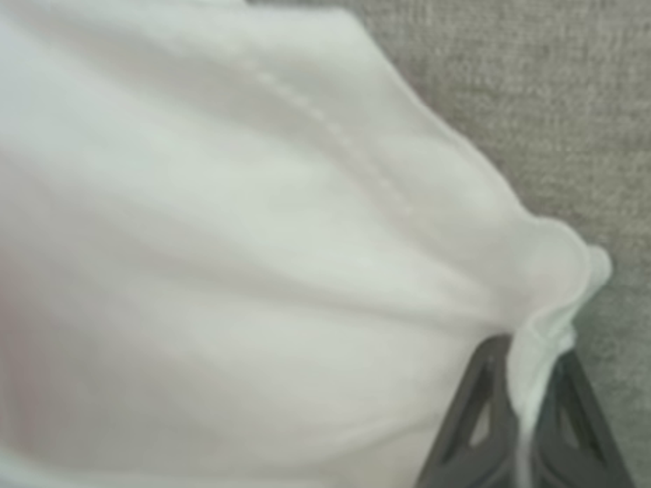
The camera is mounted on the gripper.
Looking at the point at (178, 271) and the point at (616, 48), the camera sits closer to the point at (616, 48).
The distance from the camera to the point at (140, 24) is 10.2 cm.
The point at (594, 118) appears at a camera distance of 8.4 cm.
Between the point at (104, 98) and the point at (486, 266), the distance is 5.8 cm.
